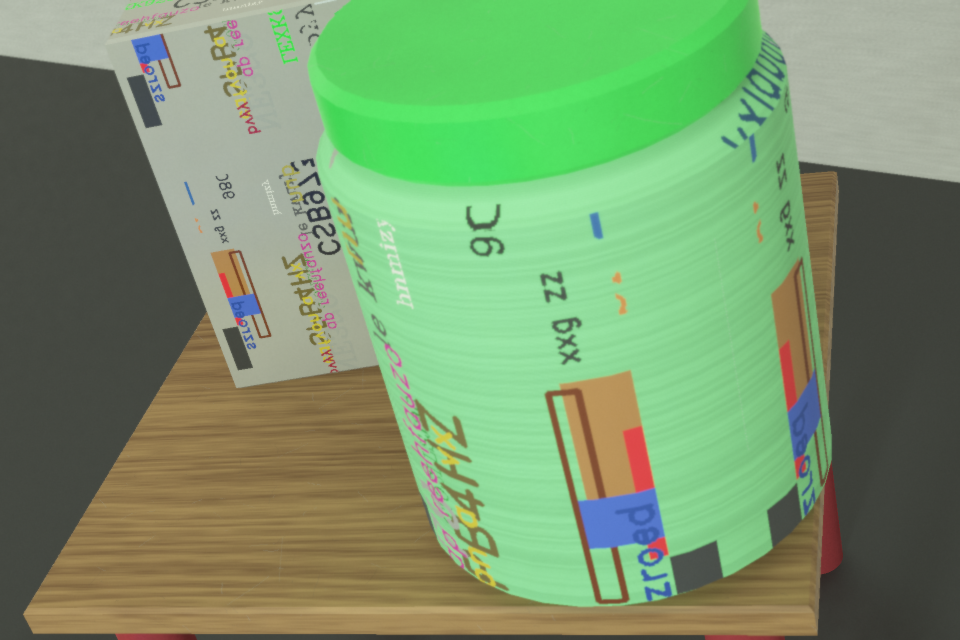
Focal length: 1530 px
Q: Give me the range from the camera to the jar seen at (582, 281). I need it in centimetres. Roughly is fine.
A: 25
Q: Camera distance of the spot at (280, 622)? I need it in centimetres. Roughly is fine.
A: 32
Q: Estimate the distance between the camera and the spot at (90, 586). I need it in centimetres. Roughly is fine.
A: 34
Q: Which is at less depth: the spot at (675, 516) or the spot at (129, 524)?
A: spot at (675, 516)
